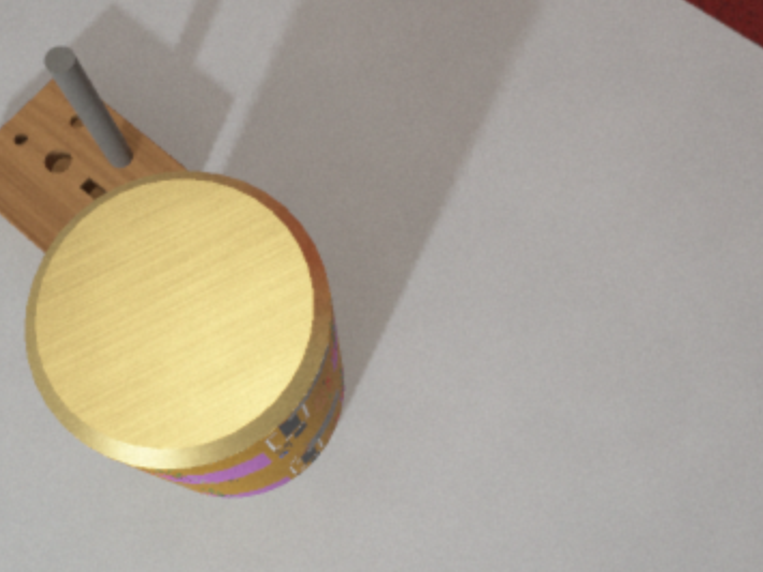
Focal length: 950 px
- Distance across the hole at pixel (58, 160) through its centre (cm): 1
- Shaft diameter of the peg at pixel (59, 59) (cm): 1
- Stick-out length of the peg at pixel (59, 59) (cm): 7
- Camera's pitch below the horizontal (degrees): 74
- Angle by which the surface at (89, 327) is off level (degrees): 0
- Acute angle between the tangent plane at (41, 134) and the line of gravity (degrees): 90
